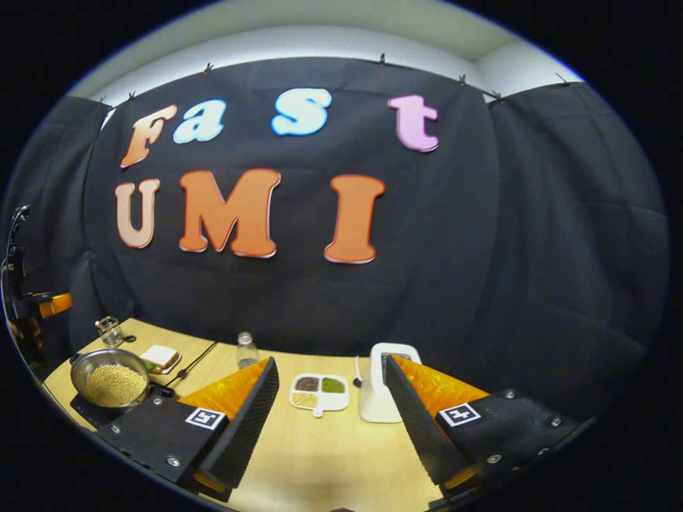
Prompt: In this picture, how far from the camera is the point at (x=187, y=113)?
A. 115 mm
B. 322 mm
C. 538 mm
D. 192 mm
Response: C

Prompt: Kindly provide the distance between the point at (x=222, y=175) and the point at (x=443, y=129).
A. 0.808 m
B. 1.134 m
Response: A

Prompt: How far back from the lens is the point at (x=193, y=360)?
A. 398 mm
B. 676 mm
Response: B

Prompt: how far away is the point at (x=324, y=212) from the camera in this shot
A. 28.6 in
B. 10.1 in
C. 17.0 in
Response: A

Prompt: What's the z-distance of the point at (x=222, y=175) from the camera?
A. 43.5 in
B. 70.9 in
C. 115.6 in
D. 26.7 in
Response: D

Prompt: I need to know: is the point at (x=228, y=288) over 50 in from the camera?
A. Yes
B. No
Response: B

